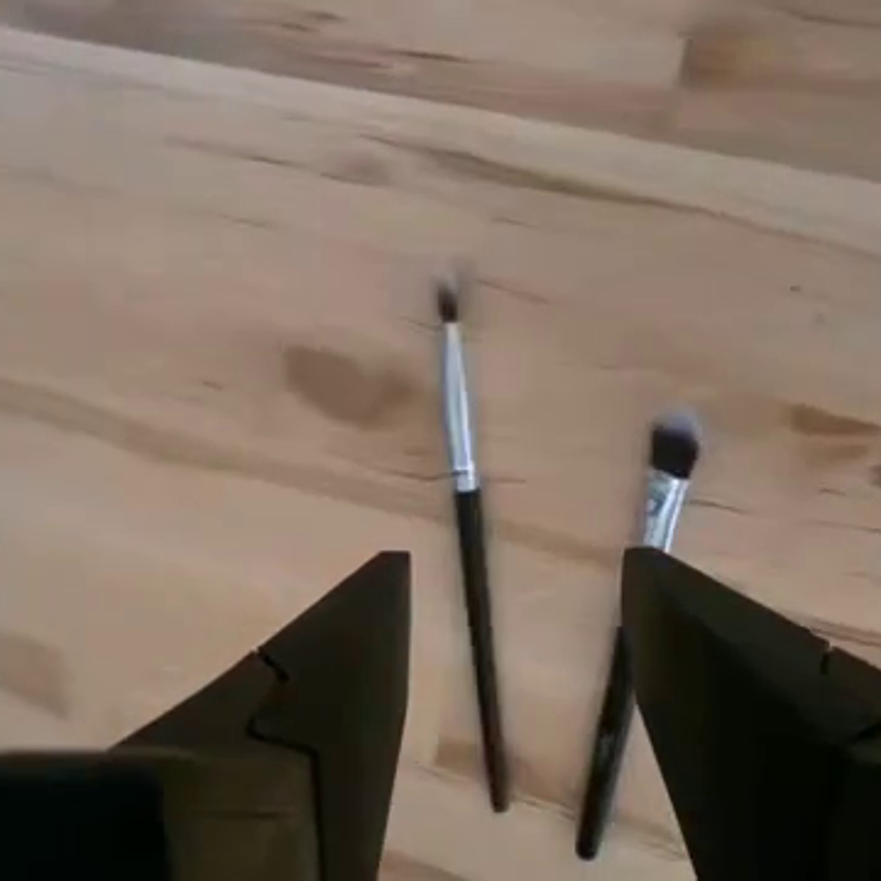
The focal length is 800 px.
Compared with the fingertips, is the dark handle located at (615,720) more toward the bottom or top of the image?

bottom

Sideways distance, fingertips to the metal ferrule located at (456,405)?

1.1 cm to the left

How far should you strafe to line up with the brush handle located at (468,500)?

0.8 cm to the left

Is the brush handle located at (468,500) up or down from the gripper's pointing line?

down

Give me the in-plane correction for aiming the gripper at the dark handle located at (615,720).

3.1 cm to the right and 8.5 cm down

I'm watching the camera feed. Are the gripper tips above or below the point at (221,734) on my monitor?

above

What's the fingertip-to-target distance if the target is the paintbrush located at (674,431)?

~7.6 cm

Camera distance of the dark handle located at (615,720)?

~20.6 cm

